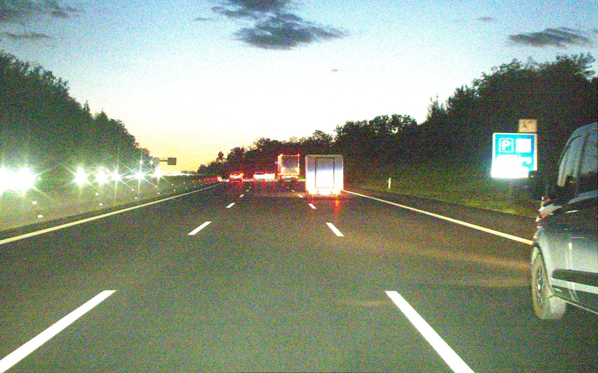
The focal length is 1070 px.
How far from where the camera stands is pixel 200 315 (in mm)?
11043

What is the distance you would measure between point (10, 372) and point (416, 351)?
3350 millimetres

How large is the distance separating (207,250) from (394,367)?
38.1 feet

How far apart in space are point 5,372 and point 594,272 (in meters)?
4.82

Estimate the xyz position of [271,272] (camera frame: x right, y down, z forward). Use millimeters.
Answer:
(-386, 1326, 15869)

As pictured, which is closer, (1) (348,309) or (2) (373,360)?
(2) (373,360)

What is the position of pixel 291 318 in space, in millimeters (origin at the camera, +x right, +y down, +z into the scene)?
(-58, 1380, 10898)

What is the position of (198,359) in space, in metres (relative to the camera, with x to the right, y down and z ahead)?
(-0.79, 1.41, 8.53)

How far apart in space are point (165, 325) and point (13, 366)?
237 cm

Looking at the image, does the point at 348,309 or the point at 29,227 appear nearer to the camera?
the point at 348,309

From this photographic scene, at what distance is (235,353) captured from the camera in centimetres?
876

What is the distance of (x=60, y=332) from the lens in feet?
32.3

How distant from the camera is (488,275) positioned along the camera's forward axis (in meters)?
15.6

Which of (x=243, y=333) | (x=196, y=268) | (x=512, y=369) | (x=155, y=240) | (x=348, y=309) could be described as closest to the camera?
(x=512, y=369)

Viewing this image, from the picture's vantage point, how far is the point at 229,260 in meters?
17.9

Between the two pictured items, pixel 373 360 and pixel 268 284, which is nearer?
pixel 373 360

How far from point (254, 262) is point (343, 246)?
4021 millimetres

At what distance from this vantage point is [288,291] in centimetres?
1330

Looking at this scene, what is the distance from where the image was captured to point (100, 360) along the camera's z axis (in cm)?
845

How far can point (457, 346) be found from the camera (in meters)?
9.34

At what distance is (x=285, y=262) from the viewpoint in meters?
17.5

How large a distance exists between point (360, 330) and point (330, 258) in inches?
321

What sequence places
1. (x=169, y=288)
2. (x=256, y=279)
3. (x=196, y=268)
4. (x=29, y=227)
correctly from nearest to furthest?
1. (x=169, y=288)
2. (x=256, y=279)
3. (x=196, y=268)
4. (x=29, y=227)
